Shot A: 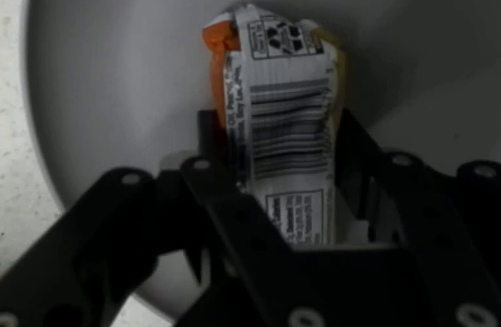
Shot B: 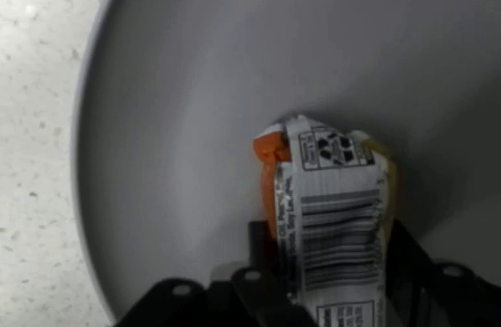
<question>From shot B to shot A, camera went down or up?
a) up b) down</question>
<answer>b</answer>
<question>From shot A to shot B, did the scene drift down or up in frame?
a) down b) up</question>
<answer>a</answer>
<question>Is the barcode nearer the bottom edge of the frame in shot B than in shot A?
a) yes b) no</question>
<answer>a</answer>
